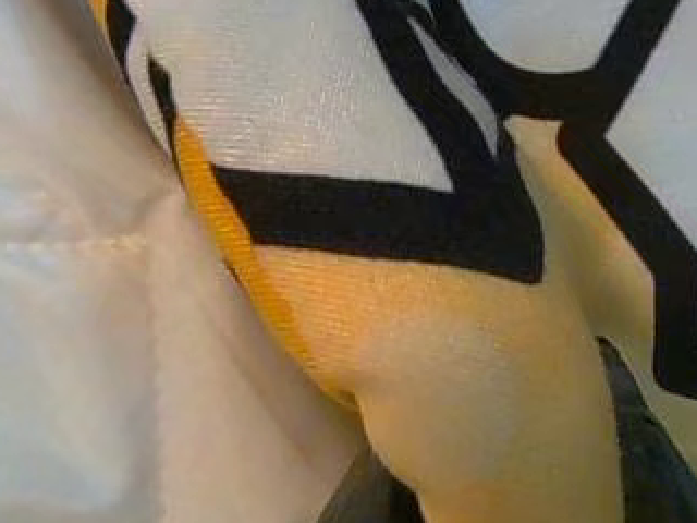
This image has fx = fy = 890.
Operator: i need the depth for the surface at column 610, row 38
Use centimetres. Format: JSON
Robot: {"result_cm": 10.0}
Operator: What is the Euclidean distance between the surface at column 528, row 18 and the surface at column 641, row 77? Use centimetres. Format: JSON
Robot: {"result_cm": 1.5}
Operator: please estimate depth for the surface at column 604, row 86
Use centimetres. Format: JSON
Robot: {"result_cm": 10.0}
Operator: distance the surface at column 68, row 434 and the surface at column 610, row 38
Use centimetres. Format: JSON
Robot: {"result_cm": 7.4}
Operator: So how far away from us is the surface at column 68, row 434 in this picture? Use centimetres. Format: JSON
Robot: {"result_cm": 9.4}
Operator: Q: distance between the surface at column 70, row 201 and the surface at column 604, row 86? Use centimetres. Format: JSON
Robot: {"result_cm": 6.1}
